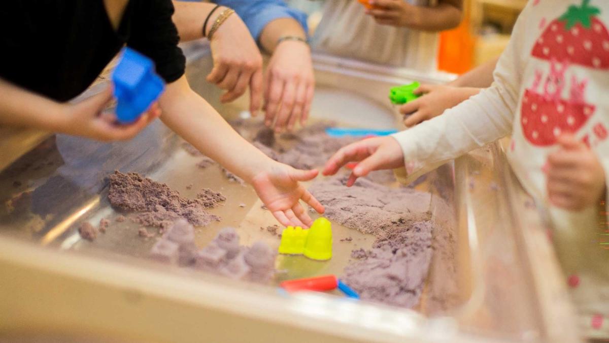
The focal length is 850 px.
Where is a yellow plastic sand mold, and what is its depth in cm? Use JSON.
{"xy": [308, 240], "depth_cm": 103.8}
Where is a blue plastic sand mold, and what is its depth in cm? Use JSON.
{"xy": [134, 85], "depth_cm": 84.7}
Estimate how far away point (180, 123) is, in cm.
110.8
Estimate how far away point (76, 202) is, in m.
1.058
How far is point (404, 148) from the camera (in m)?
1.086
